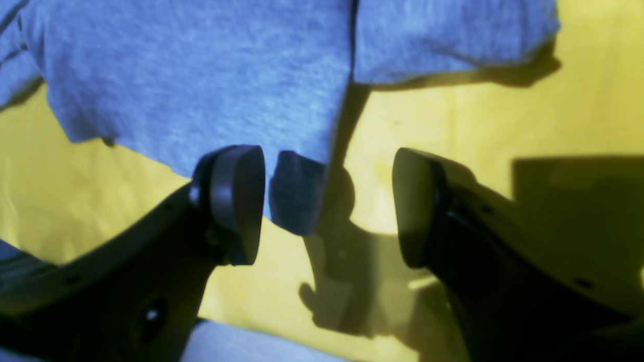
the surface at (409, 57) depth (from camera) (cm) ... 11
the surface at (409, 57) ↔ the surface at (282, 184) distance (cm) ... 8
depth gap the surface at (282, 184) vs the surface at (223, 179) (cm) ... 5
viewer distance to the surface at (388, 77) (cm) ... 11
